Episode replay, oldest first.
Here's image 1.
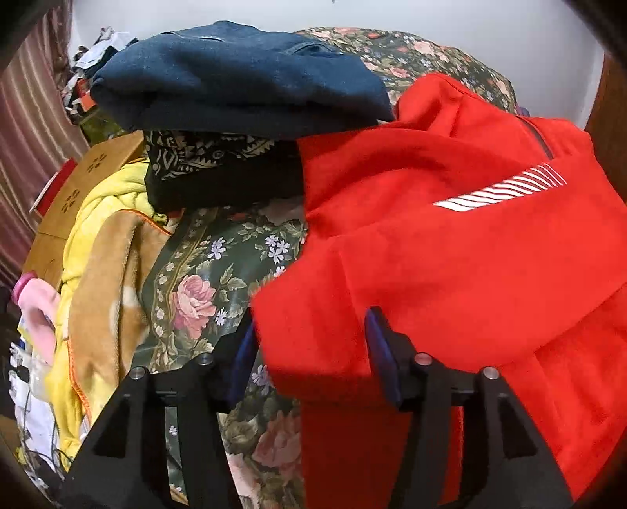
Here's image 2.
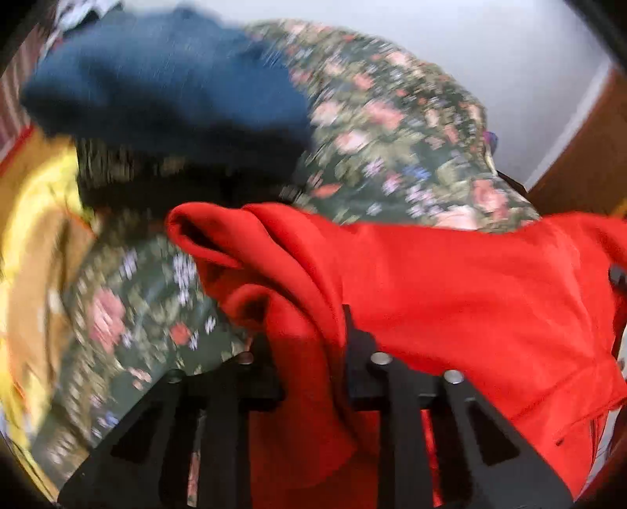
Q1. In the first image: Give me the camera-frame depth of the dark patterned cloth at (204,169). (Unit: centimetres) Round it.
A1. It's roughly 21 cm from the lens.

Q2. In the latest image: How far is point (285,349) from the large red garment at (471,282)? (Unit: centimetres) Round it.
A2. About 13 cm apart.

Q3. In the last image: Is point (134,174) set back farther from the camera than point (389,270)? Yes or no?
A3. Yes.

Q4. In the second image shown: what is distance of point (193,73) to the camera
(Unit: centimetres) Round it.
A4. Approximately 10 cm.

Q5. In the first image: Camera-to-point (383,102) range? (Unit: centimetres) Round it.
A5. It's 14 cm away.

